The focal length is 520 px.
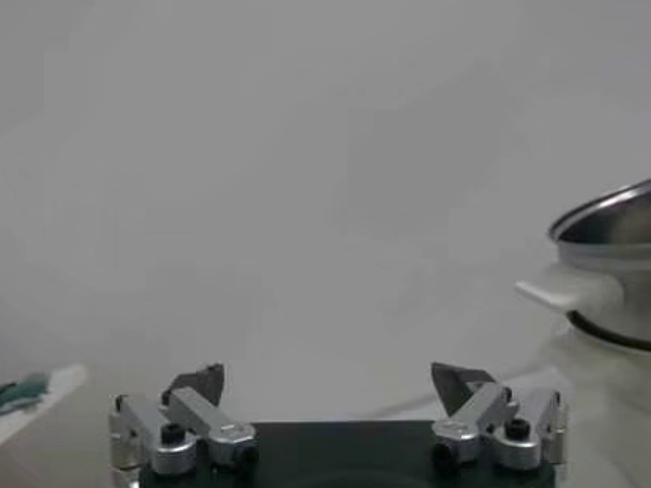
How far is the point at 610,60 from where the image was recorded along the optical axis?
657 mm

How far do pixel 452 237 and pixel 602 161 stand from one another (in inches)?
8.23

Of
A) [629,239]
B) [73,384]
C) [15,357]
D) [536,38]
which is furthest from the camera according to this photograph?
[15,357]

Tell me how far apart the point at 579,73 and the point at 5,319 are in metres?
0.827

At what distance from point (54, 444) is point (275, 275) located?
1.340ft

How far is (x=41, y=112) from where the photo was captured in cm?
67.1

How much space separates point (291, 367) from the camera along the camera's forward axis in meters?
0.703

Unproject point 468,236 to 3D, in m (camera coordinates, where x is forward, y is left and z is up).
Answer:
(0.682, -0.184, 0.010)

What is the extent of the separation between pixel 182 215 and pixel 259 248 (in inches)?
4.40

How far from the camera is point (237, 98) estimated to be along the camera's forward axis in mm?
667

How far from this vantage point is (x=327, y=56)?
66.0cm

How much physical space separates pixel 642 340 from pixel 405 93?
41.7 cm

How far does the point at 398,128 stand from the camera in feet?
2.194

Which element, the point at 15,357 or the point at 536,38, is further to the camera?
the point at 15,357

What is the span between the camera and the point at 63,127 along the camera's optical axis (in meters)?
0.672

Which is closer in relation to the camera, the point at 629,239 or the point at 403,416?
the point at 629,239

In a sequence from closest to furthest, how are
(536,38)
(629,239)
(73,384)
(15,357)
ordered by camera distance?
(629,239) → (73,384) → (536,38) → (15,357)

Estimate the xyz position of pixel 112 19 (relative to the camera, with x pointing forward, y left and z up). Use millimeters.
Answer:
(658, 275, 289)

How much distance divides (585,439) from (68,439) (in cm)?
66.1

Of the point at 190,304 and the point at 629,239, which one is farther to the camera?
the point at 190,304

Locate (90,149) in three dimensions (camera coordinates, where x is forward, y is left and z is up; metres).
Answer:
(0.675, 0.312, 0.125)

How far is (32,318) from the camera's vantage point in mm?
699

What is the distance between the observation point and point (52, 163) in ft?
2.221
